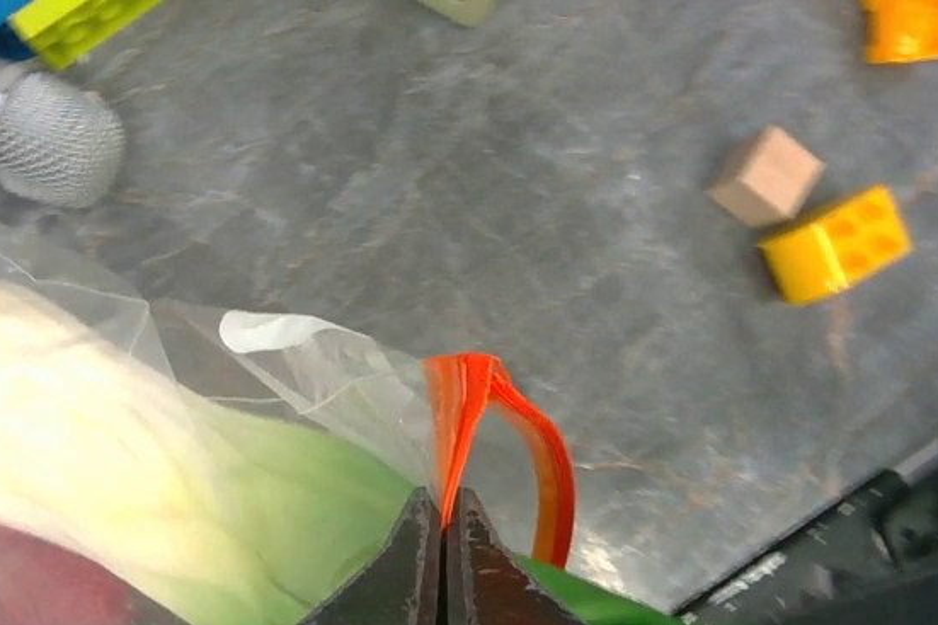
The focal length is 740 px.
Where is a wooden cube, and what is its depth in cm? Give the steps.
Pixel: (761, 186)
Edge pixels: (733, 154), (801, 205)
Size in pixels = √((801 - 733)² + (205 - 154)²) = 85 px
Real size ≈ 3.8 cm
Depth = focal length × real size / size in pixels = 740 × 3.8 / 85 = 33.1 cm
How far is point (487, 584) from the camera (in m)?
0.094
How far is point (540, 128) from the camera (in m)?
0.333
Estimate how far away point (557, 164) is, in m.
0.335
